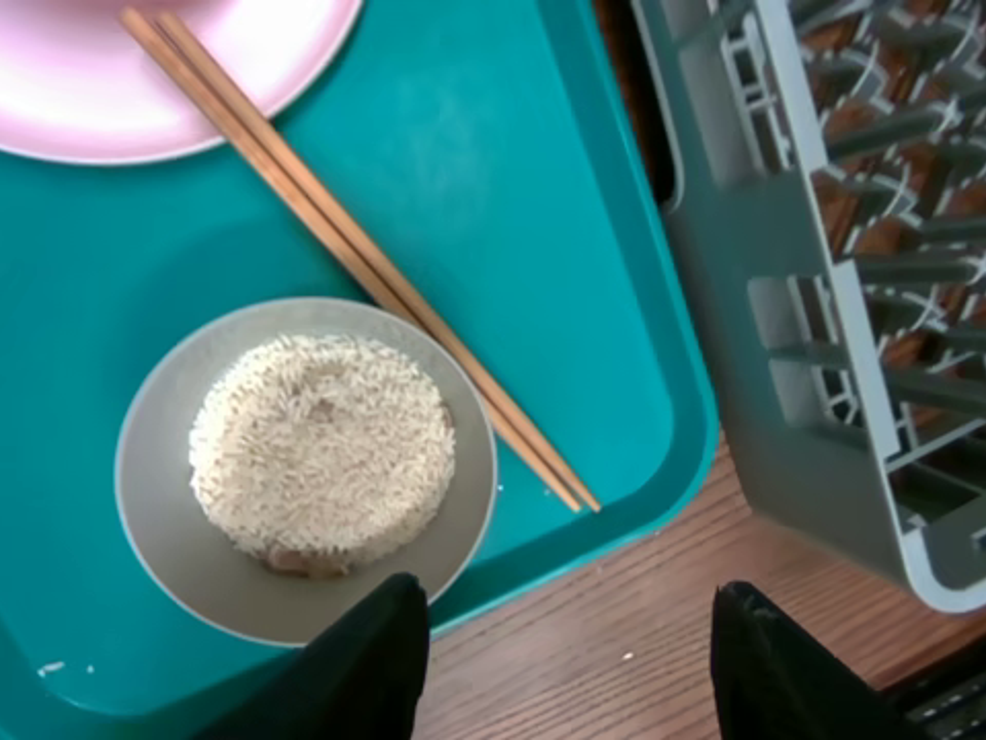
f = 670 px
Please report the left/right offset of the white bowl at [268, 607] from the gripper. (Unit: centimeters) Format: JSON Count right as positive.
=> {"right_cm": -10.7}
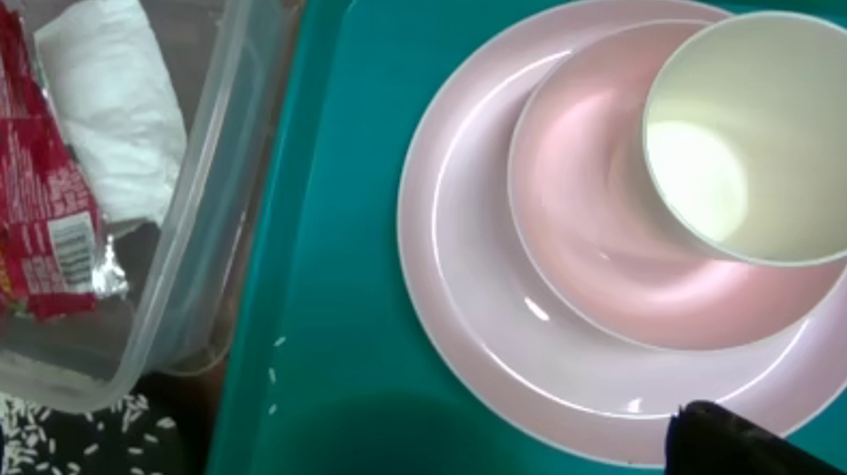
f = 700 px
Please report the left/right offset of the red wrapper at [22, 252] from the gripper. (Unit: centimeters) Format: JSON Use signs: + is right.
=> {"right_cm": -12.4}
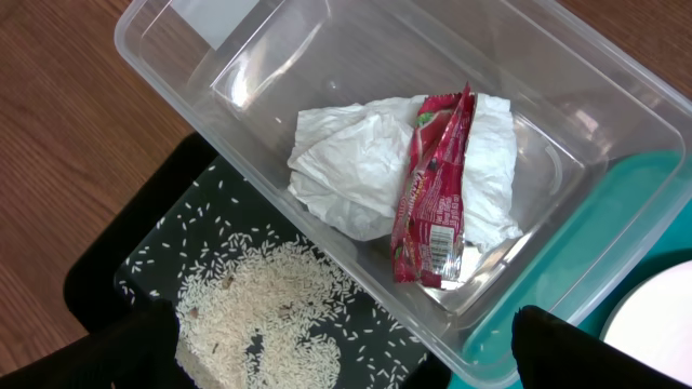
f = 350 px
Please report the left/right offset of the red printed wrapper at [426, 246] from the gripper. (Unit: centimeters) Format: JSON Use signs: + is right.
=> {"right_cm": 5.4}
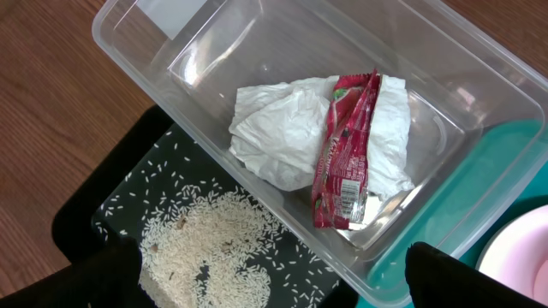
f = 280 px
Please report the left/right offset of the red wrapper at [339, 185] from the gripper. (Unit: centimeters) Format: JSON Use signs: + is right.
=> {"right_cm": 5.6}
